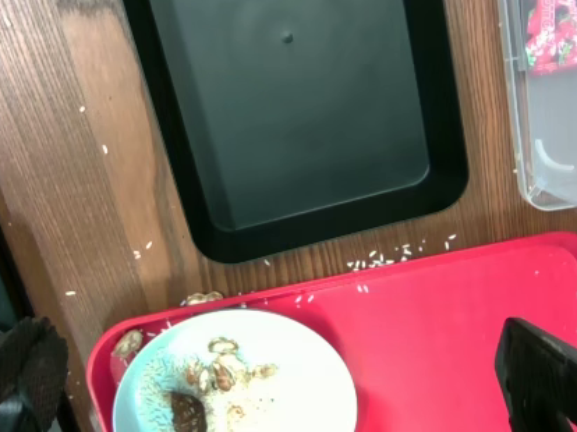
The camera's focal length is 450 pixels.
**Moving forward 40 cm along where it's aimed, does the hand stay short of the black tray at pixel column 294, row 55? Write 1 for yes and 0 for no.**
0

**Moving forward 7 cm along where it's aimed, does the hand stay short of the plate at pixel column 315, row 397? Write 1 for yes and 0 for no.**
1

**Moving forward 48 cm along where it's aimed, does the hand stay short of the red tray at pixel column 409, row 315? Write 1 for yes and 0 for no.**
0

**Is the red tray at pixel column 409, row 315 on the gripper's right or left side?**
Going by the photo, right.

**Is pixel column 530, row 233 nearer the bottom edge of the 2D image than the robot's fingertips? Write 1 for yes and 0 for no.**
0.

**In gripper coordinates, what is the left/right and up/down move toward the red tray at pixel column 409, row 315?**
Shift 103 mm to the right and 183 mm down.

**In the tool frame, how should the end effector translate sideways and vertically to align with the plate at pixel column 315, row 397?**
The in-plane displacement from the gripper axis to the plate at pixel column 315, row 397 amounts to 28 mm to the right and 240 mm down.

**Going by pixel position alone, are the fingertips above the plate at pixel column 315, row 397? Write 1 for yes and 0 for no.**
1.

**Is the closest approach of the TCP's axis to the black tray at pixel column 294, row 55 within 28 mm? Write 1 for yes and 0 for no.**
1

